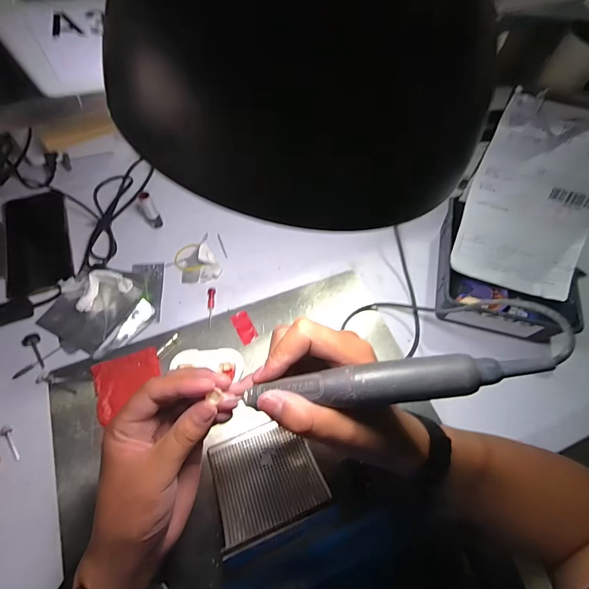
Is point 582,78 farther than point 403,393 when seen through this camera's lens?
Yes

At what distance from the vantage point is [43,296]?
456 millimetres

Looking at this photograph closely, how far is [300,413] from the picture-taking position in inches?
8.58

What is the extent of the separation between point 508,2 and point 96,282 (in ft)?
1.87

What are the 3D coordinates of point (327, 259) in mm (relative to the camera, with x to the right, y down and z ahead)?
(46, -49, 501)

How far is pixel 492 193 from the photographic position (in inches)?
16.84

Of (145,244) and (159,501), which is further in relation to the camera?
(145,244)

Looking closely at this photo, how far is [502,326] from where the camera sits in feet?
1.40

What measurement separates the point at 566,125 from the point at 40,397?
0.66m

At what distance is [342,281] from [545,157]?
0.27 m

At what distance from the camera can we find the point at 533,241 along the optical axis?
1.414ft

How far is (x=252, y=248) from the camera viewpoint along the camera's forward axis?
507 millimetres

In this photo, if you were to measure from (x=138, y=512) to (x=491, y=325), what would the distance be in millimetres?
412

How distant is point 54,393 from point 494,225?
1.806 feet

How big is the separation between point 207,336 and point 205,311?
3.5 cm

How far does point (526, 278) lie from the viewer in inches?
17.07

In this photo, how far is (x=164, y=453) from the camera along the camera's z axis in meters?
0.25

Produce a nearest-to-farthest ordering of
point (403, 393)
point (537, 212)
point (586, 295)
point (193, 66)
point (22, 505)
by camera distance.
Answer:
1. point (193, 66)
2. point (403, 393)
3. point (22, 505)
4. point (537, 212)
5. point (586, 295)

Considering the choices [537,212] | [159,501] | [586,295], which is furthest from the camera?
[586,295]

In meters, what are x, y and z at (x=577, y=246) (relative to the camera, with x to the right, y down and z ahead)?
(0.337, -0.058, 0.421)

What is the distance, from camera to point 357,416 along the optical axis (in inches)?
9.34

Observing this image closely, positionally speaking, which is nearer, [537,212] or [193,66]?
[193,66]

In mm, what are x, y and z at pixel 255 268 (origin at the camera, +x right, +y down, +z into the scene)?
(-54, -36, 486)
